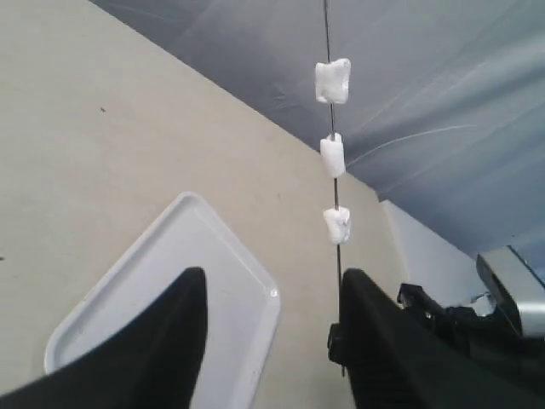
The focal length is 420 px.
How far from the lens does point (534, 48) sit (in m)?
0.90

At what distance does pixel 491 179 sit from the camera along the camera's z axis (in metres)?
1.27

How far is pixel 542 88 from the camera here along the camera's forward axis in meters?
0.99

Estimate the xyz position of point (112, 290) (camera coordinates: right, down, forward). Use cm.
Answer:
(-14.1, 9.3, 37.5)

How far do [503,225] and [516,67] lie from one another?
749 millimetres

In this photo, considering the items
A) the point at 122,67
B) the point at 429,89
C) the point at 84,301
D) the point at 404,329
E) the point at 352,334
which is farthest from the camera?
the point at 429,89

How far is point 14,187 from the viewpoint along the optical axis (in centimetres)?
36.2

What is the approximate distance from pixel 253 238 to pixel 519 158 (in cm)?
97.1

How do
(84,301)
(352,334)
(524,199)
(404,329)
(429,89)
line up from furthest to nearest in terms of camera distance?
(524,199)
(429,89)
(84,301)
(352,334)
(404,329)

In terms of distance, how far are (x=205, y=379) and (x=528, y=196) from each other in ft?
4.37

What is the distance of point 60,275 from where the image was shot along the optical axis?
0.35m

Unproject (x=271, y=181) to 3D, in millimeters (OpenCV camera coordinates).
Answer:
(-1, -6, 713)

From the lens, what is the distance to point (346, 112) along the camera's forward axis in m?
0.98

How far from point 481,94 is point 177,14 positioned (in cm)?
70.8

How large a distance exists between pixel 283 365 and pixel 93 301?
25.1cm

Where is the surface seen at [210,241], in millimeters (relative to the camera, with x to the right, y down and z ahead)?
(-74, 68, 509)

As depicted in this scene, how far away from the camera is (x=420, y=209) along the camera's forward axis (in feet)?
4.41

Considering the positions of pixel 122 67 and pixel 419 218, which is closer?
pixel 122 67

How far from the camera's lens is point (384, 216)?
1074 mm

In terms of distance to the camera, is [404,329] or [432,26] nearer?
[404,329]

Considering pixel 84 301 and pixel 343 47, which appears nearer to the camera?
pixel 84 301

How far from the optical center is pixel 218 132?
2.177ft

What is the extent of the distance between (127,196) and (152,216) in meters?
0.04
